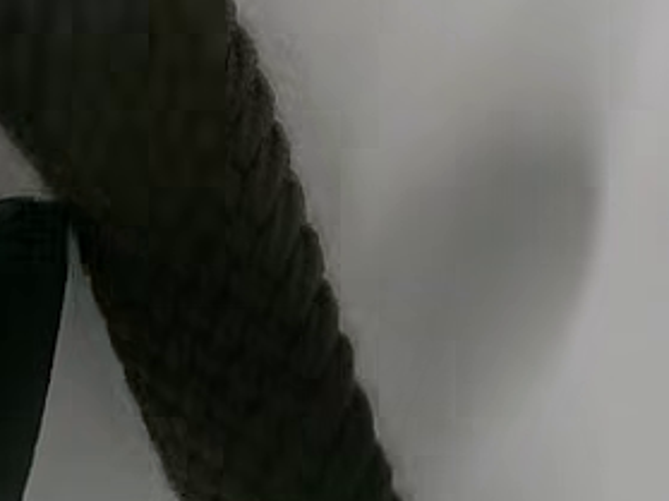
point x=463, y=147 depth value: 105 mm
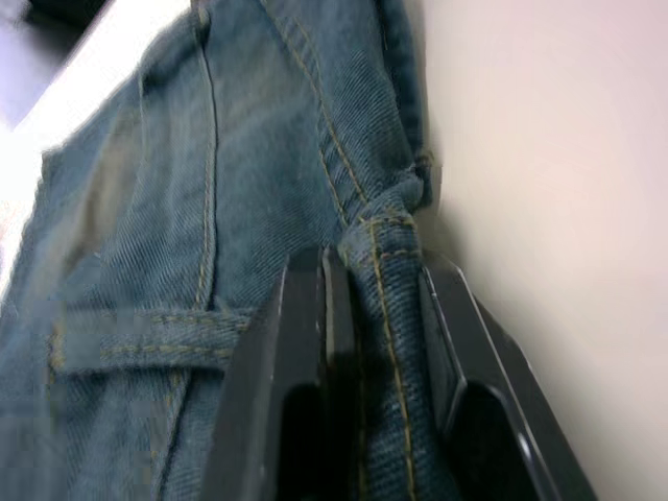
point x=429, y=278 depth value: 71 mm
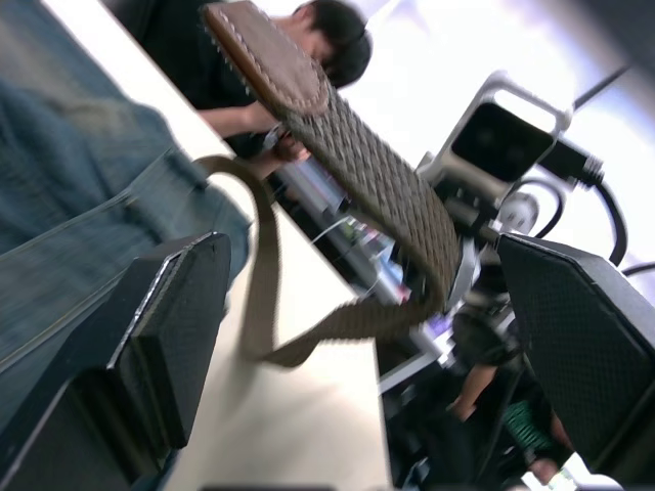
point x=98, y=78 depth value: 343 mm
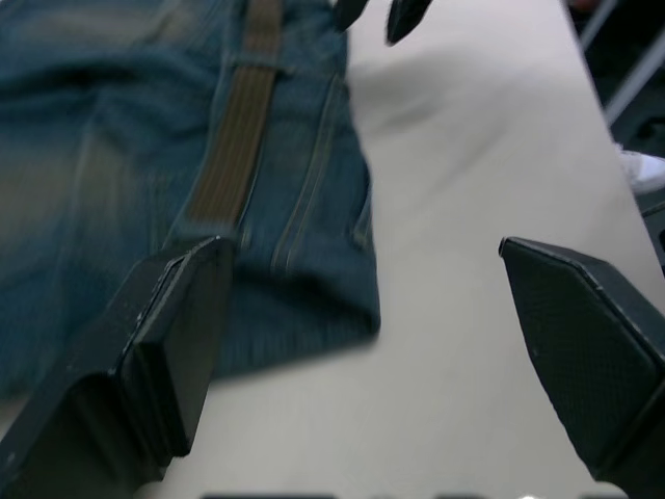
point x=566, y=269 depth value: 75 mm
